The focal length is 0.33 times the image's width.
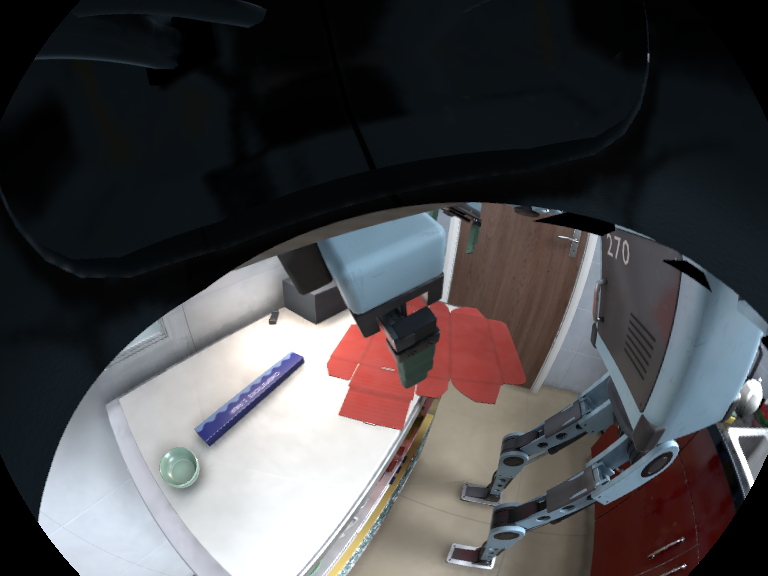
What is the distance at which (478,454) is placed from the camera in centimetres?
101.1

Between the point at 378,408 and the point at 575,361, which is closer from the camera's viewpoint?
the point at 378,408

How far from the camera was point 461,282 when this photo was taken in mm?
1442

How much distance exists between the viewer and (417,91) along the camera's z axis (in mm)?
31

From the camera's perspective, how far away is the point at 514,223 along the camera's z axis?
1192 mm

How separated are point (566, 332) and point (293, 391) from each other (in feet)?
4.870

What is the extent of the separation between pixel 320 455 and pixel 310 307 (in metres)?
0.322

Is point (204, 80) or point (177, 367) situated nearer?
point (204, 80)

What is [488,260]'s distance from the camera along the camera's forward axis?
1.326m

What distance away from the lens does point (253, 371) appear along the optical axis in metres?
0.374

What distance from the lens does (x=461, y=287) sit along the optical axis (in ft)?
4.763

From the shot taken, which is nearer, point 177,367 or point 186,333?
point 177,367

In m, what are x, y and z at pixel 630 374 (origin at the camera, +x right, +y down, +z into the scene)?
(0.394, 0.138, 0.247)

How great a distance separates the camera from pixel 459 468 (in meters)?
0.943

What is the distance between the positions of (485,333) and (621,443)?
0.418 m

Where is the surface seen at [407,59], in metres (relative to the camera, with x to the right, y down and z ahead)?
(0.004, -0.036, 0.028)

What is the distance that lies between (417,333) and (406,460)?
0.750 m

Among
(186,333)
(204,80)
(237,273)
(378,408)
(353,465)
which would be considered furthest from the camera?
(237,273)

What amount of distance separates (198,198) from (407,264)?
80 millimetres

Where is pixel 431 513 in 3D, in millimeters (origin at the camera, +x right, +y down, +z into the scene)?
(196, 930, 733)

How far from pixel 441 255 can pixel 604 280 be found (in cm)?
47.3

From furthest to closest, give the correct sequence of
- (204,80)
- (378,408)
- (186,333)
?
(186,333) > (378,408) > (204,80)

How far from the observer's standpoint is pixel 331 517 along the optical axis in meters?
0.181
